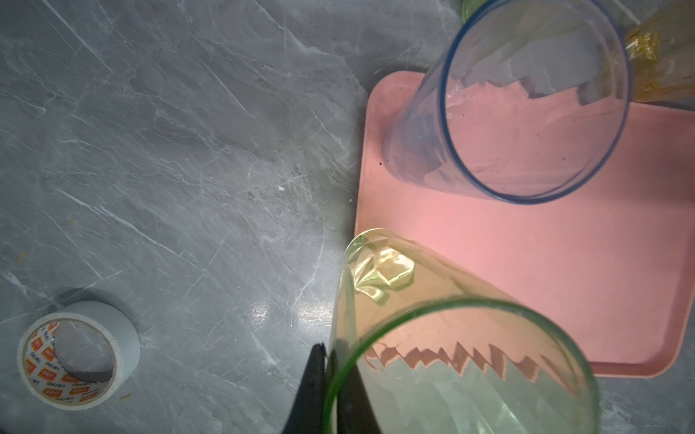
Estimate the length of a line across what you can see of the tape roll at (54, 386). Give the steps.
True size ≈ 9.1 cm
Edges: (59, 310), (100, 403)
Apparent size = sqrt((100 - 59)^2 + (403 - 310)^2) = 102 px
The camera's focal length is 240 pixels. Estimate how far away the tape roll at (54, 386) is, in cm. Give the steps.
Depth = focal length * true size / apparent size = 240 * 9.1 / 102 = 21.4 cm
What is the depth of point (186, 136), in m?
0.230
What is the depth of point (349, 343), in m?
0.085
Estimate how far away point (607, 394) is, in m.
0.289
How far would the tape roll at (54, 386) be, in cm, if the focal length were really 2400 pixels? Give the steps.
Depth = focal length * true size / apparent size = 2400 * 9.1 / 102 = 214.1 cm
